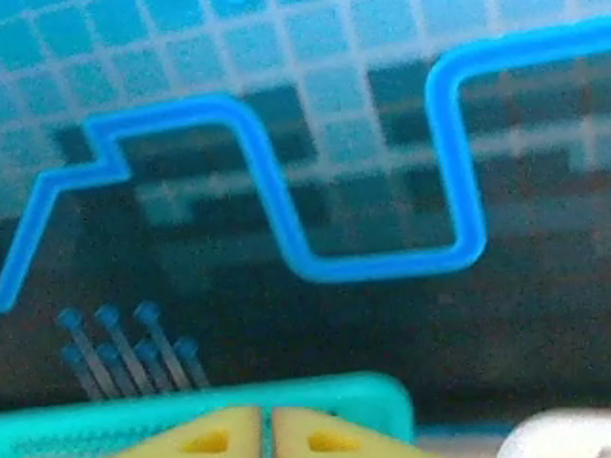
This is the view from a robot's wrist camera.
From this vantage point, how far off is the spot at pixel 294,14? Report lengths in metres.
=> about 0.40 metres
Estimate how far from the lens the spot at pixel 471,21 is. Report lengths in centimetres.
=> about 39 centimetres
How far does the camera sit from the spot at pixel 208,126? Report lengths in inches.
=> about 18 inches
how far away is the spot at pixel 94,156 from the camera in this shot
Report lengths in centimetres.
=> about 49 centimetres
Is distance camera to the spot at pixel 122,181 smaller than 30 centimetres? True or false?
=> false
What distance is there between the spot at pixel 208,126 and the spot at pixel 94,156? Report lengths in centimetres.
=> about 9 centimetres
